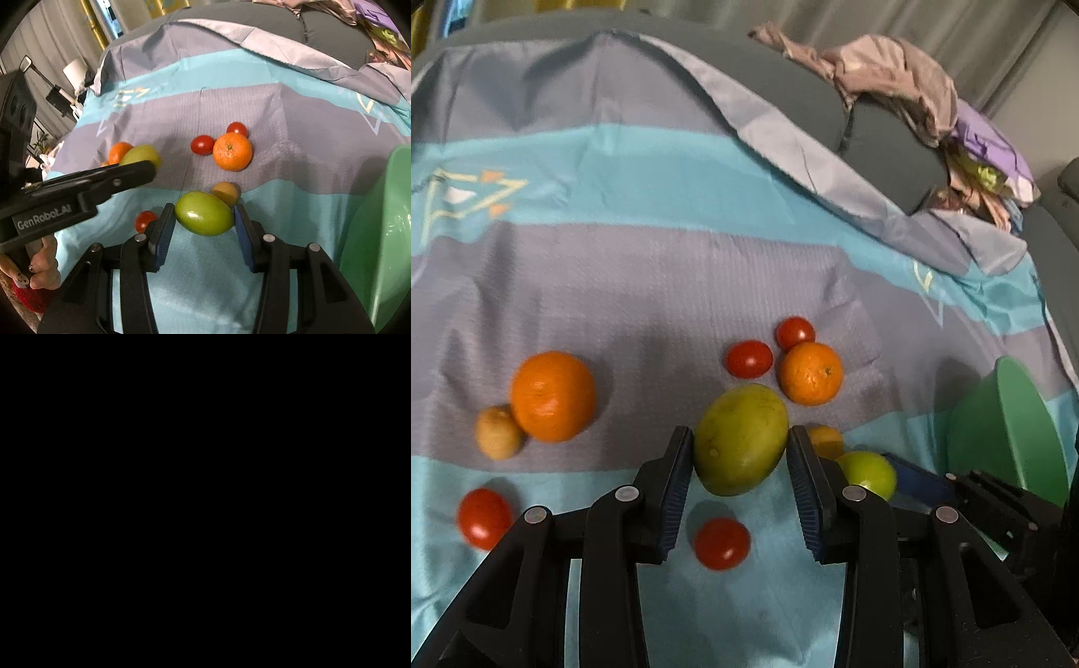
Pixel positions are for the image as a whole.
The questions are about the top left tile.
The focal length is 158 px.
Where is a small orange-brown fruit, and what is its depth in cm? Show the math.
Pixel: (225, 193)
Edges: (217, 183), (238, 200)
Apparent span = sqrt((238 - 217)**2 + (200 - 183)**2) = 27 px
Physical span ~ 2.6 cm
Depth = focal length * physical span / apparent span = 158 * 2.6 / 27 = 15.2 cm
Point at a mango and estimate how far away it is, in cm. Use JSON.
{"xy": [140, 155], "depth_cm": 12.8}
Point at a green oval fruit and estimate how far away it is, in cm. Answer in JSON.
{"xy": [204, 216], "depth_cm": 10.4}
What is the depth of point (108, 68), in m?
0.429
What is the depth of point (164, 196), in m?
0.187
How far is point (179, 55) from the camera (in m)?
0.392
